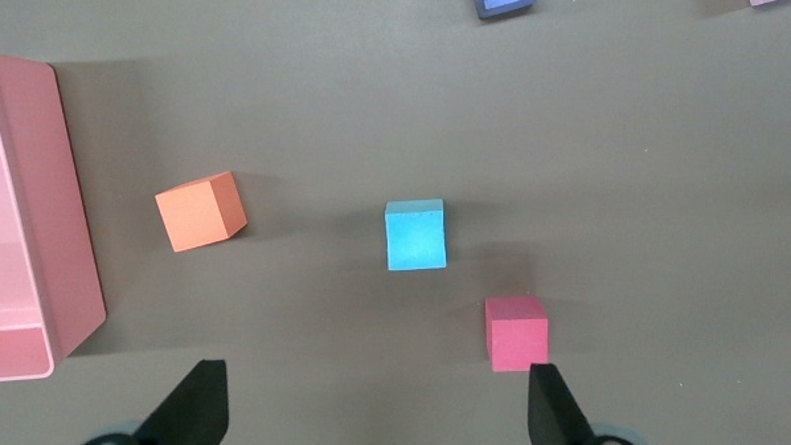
With image rows numbered from the top starting at zero, is the row number of the pink cube @ <516, 319> smaller than that of the block @ <201, 211>? no
Seen from the wrist camera, should the robot steer its gripper right or left to approach the pink cube @ <516, 319>? right
Going sideways from the left border of the picture to the pink cube @ <516, 319>, would the path cross the block @ <201, 211>'s horizontal position? yes
